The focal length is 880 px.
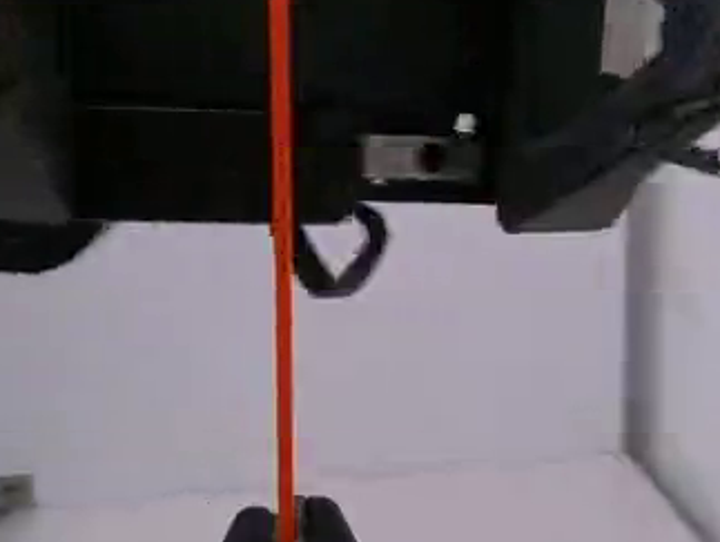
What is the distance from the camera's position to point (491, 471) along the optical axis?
0.924 meters

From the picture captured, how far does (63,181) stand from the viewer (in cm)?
14.0

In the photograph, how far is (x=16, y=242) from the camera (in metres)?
0.240

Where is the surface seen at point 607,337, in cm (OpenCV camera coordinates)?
(24.8, 6.6, 91.1)

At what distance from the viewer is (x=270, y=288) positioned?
85.0 cm

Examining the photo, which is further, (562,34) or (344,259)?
(344,259)

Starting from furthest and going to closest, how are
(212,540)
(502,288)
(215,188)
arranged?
(502,288)
(212,540)
(215,188)

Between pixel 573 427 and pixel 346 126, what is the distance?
32.52 inches

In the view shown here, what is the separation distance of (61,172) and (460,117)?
77mm

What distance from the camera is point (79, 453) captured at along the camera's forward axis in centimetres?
87.6

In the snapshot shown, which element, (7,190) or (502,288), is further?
(502,288)

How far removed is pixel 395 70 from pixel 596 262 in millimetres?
758

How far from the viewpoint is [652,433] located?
0.924 metres

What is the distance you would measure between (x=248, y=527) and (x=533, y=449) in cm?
88.5

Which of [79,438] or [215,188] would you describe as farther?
[79,438]

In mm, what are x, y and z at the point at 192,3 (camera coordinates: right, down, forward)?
(-30, -48, 153)

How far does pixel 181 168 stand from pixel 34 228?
0.101 meters

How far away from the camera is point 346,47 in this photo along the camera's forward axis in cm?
16.1

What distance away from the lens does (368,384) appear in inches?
35.10

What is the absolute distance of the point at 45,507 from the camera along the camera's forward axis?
0.882 m

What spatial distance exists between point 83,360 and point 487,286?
404 mm

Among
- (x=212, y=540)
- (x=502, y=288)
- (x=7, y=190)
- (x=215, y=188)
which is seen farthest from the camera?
(x=502, y=288)

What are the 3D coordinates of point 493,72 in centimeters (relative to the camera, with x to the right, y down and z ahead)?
(2.5, -3.7, 16.4)
